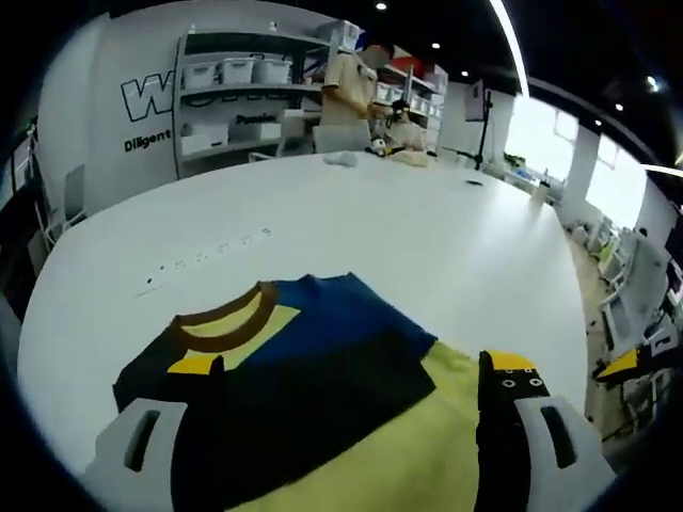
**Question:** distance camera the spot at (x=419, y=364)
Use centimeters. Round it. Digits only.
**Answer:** 20

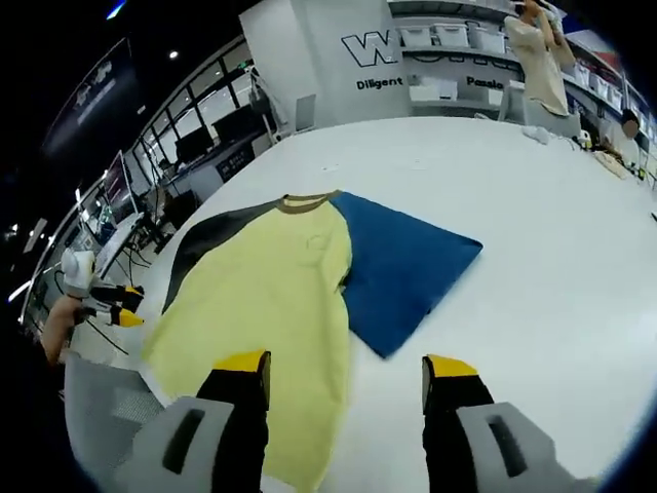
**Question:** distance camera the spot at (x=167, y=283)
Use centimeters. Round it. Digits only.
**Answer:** 37

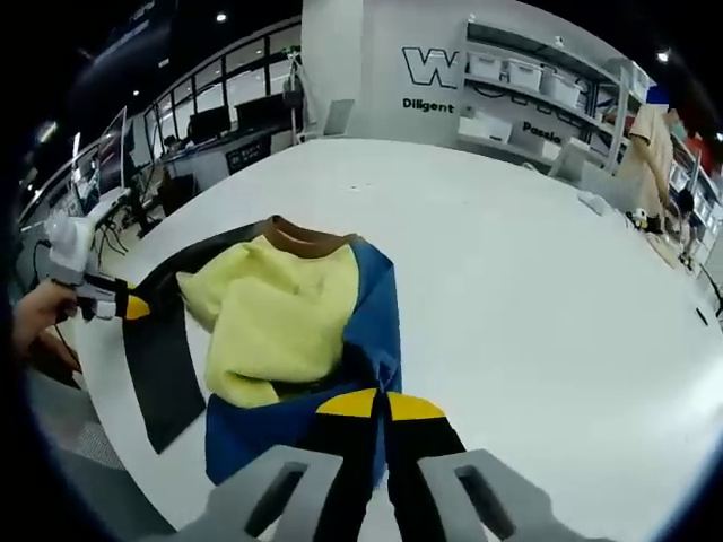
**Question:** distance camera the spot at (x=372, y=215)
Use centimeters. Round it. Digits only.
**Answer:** 38

